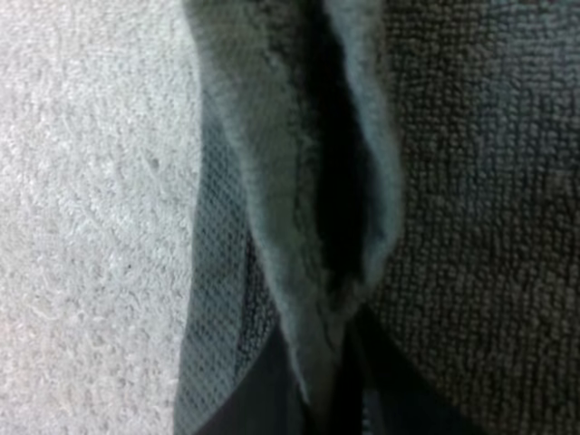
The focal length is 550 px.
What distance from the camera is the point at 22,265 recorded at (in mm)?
216

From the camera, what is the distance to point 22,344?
22.2cm

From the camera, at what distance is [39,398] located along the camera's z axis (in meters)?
0.221

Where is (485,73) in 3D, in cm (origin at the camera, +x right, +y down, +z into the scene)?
(3.9, -3.2, 11.6)

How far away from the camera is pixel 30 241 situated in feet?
0.694

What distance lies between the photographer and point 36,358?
0.219 meters

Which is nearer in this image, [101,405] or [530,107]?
[530,107]

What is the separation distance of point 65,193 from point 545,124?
15.9 cm

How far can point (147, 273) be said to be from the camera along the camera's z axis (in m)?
0.177

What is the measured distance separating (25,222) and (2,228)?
14 mm

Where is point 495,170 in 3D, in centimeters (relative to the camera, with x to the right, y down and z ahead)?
(4.1, -1.2, 11.6)

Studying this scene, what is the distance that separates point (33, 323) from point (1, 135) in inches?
2.86

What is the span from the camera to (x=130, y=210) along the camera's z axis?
186 millimetres

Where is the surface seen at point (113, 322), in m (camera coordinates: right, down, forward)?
(-0.065, 0.034, 0.197)

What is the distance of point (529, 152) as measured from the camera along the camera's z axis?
11.3cm

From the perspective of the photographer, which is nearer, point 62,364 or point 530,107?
point 530,107

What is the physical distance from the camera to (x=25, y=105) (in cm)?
20.4

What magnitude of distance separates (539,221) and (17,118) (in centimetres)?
18.2

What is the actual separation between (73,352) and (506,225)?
164mm

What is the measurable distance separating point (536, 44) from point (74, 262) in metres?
0.165

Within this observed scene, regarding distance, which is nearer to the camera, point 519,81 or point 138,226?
point 519,81
